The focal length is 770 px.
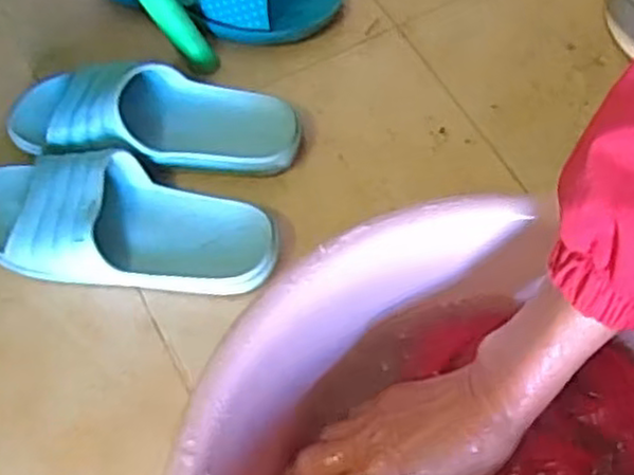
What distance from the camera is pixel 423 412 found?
423 millimetres

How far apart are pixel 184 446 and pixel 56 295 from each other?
0.822ft

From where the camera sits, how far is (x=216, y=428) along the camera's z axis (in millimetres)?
403

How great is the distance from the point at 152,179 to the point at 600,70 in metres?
0.39

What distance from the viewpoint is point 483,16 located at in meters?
0.70

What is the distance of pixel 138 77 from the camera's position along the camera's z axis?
24.27 inches

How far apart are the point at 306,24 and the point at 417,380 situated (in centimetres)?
35.4

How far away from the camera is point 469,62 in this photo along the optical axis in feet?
2.20

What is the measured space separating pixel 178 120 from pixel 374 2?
21.9 cm

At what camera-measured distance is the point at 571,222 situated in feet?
1.18

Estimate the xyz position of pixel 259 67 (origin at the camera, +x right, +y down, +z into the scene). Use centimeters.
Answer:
(-4.8, -15.0, 68.5)

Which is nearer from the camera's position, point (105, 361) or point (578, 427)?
point (578, 427)

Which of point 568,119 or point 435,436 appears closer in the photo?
point 435,436

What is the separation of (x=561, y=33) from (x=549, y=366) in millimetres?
403

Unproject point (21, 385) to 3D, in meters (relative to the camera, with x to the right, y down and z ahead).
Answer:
(-0.208, 0.106, 0.572)

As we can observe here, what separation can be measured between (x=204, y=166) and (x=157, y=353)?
0.504 feet

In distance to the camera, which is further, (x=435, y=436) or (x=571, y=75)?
(x=571, y=75)

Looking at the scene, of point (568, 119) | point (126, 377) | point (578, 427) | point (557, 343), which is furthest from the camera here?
point (568, 119)

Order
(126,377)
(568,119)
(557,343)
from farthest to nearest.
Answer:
1. (568,119)
2. (126,377)
3. (557,343)

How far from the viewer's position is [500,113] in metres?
0.64

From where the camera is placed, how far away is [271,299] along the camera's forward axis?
1.387ft

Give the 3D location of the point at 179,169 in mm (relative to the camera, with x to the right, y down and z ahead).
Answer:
(-108, -54, 629)

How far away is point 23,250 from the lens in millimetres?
583
